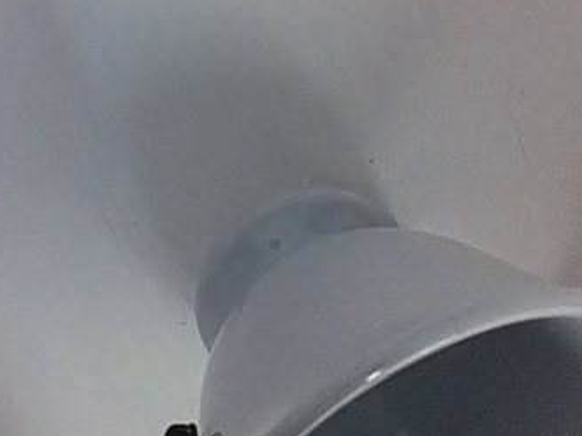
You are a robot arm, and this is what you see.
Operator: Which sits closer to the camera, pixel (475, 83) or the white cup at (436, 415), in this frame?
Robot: the white cup at (436, 415)
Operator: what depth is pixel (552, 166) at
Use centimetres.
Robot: 17.6 cm
